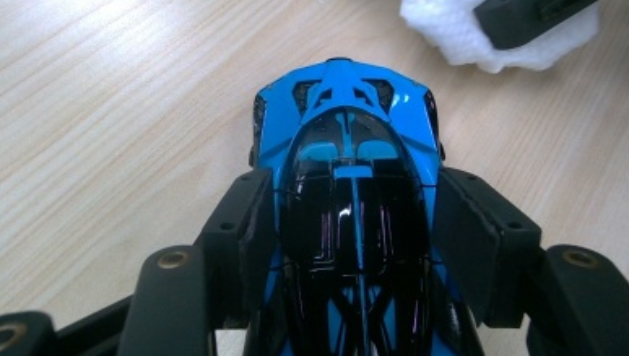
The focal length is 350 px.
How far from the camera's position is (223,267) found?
0.070 meters

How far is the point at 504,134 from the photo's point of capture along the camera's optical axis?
5.86 inches

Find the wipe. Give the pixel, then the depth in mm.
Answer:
[473, 28], 139 mm

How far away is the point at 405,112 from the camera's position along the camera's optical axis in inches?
5.03

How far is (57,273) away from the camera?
129mm

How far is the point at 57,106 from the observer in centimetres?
15.8

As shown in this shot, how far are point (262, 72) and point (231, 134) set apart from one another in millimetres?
35

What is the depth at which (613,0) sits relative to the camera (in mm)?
181

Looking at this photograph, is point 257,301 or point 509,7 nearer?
point 257,301

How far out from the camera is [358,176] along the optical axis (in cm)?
10.4

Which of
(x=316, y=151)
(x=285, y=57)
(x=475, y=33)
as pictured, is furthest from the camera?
(x=285, y=57)

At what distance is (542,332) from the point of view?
0.200 ft

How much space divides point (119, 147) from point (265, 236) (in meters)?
0.100

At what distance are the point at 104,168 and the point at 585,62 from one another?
0.223m

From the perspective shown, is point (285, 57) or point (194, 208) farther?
point (285, 57)

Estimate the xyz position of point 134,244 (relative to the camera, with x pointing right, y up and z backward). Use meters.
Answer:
(-0.067, -0.025, -0.132)

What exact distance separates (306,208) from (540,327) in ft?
0.182

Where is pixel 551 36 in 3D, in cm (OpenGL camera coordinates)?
(9.5, 5.6, -13.7)
